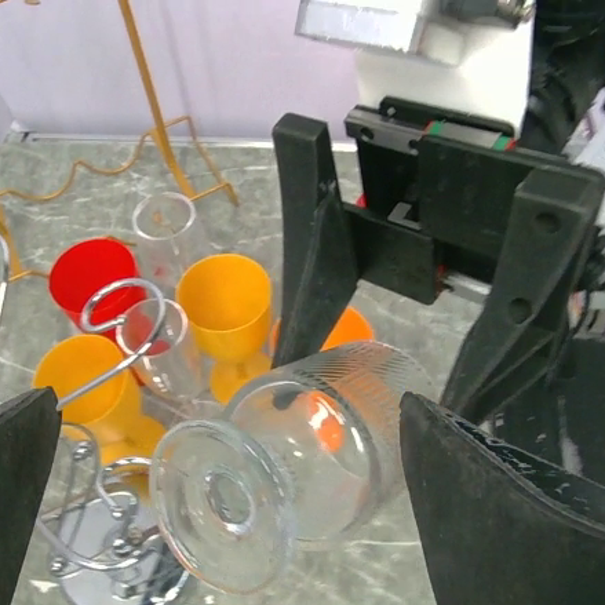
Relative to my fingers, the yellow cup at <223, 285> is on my left.
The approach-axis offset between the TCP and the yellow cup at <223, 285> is 0.313 m.
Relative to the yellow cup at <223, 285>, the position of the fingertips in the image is lower.
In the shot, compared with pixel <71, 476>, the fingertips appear higher.
